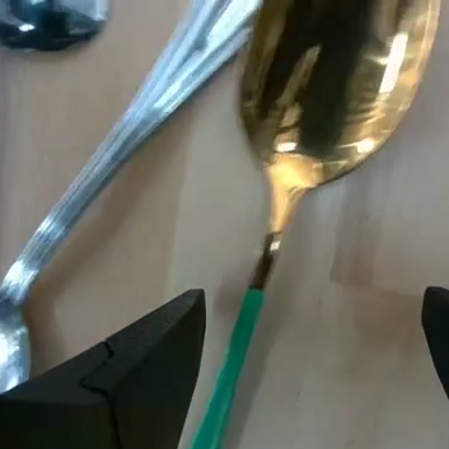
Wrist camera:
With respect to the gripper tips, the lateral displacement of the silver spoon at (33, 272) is 7.5 centimetres to the left.
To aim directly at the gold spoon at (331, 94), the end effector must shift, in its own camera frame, up.
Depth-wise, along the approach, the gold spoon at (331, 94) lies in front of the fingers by 1.2 centimetres.
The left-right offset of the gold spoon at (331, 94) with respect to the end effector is 0.3 centimetres to the right.
